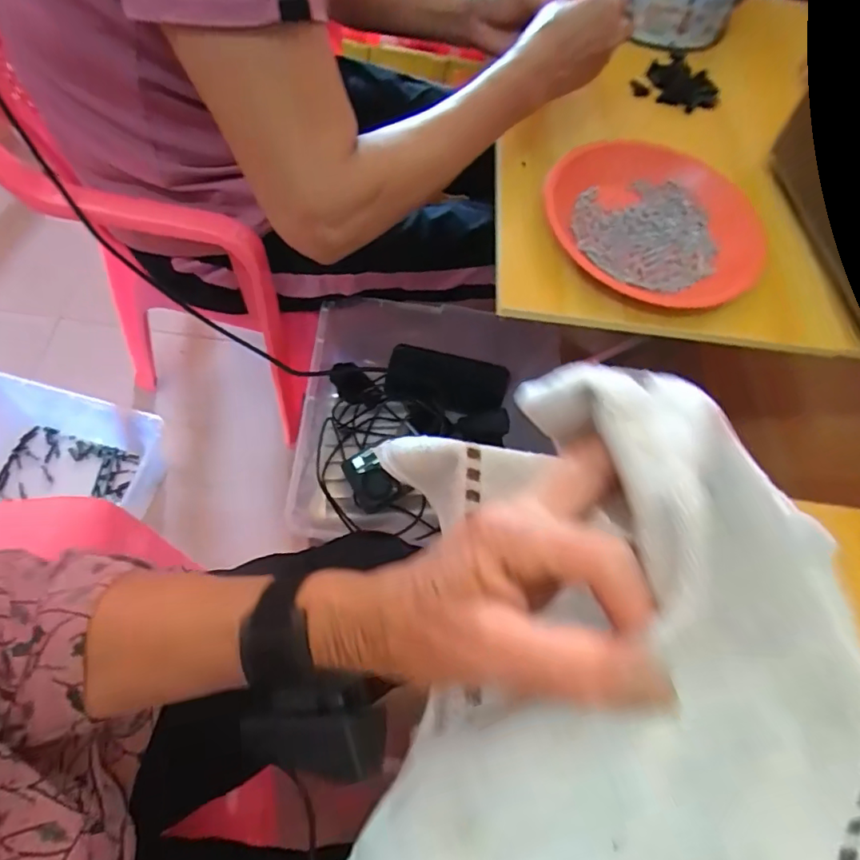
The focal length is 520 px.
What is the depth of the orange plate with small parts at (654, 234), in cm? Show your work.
Edge pixels: (544, 182), (763, 268)
Actual span ≈ 21.8 cm
Apparent span = √((763 - 544)² + (268 - 182)²) = 235 px
Distance from the camera = focal length · actual span / apparent span = 520 · 21.8 / 235 = 48.2 cm
